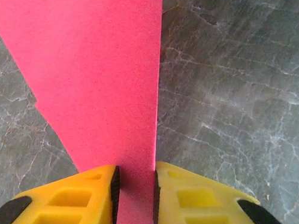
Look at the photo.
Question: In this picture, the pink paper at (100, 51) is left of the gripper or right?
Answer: left

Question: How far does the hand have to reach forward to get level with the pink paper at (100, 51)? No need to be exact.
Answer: 3 centimetres

